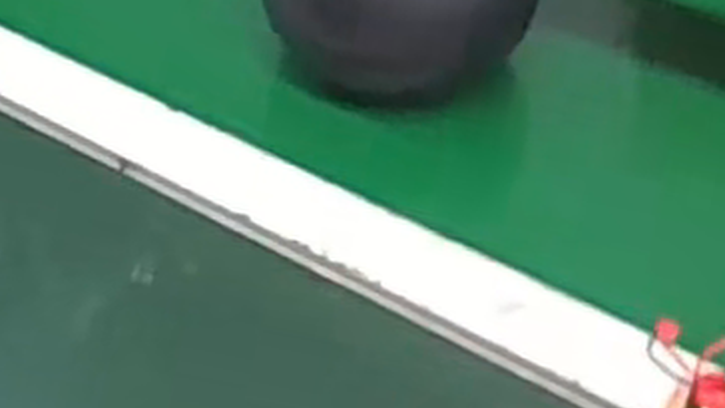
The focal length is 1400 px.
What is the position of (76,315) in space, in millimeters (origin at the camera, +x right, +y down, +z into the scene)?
(-113, 44, 560)

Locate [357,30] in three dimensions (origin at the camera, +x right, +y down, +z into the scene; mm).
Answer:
(-2, -79, 631)

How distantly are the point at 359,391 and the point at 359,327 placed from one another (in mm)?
33

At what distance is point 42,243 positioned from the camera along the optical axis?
0.591 m

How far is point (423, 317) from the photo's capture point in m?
0.567

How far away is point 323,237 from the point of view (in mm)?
595

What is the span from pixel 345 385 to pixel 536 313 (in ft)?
0.281

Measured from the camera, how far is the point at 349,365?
548 millimetres

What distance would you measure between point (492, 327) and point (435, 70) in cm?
13.8

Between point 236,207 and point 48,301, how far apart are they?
0.093 m

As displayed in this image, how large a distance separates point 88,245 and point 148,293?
0.125 feet

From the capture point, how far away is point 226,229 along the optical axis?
0.602 m

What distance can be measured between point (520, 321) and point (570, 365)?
0.028 metres

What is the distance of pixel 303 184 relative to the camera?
25.00 inches

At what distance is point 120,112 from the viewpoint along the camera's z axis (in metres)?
0.668

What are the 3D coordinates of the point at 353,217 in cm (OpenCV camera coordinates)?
(-0.4, 0.6, 61.5)

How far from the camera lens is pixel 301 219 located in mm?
606

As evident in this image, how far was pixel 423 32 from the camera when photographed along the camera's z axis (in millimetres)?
631
